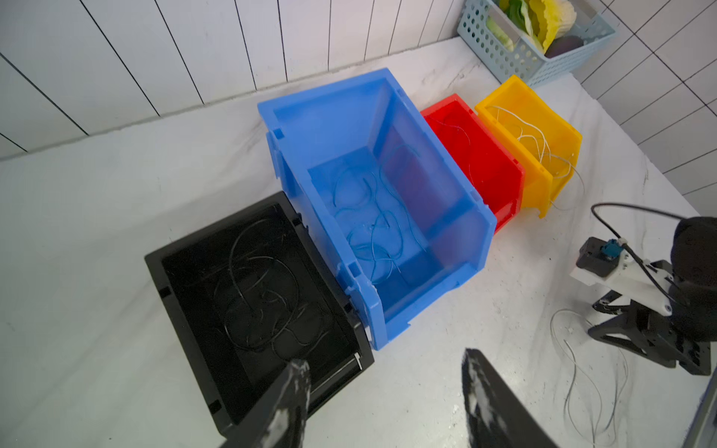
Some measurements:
Question: Could you check if the spot at (x=227, y=143) is closer to the camera than 100 mm? Yes or no?
Answer: No.

Question: Work out which of the spot at (x=273, y=377) and the spot at (x=377, y=92) is closer to the camera.
Answer: The spot at (x=273, y=377).

Question: Taking depth into account, what's the distance between the spot at (x=518, y=333) and the spot at (x=231, y=359)? Roughly is fine.
Answer: 338 mm.

Question: What's the distance from my viewpoint to the spot at (x=231, y=359)? Roughly is fine.
Answer: 232 mm.

Question: Find the real distance, not the image one, between the spot at (x=273, y=377) and the spot at (x=143, y=382). Roughly is fine.
Answer: 113 mm.

